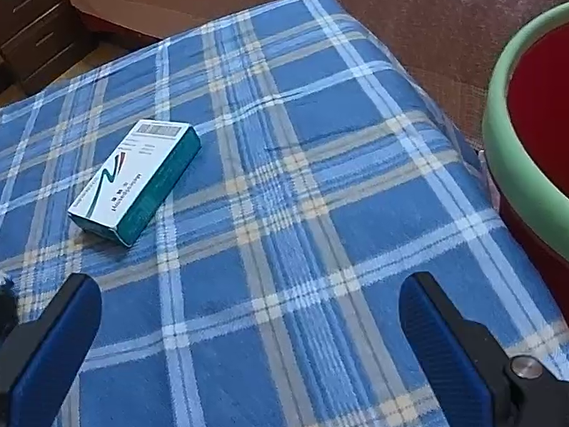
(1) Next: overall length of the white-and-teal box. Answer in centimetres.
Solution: 9.2cm
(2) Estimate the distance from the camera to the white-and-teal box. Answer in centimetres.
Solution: 25.8cm
